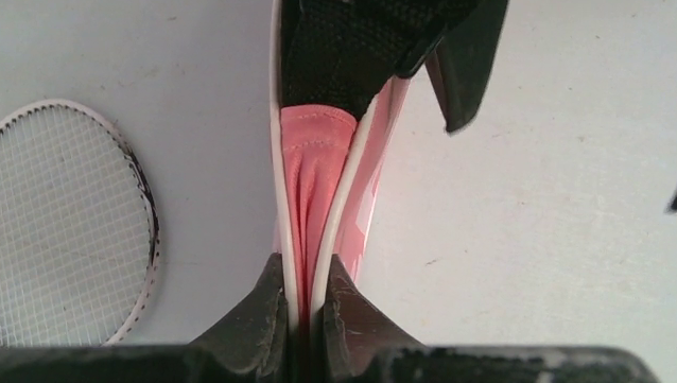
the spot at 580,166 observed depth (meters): 0.325
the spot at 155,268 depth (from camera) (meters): 0.363
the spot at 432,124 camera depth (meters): 0.347
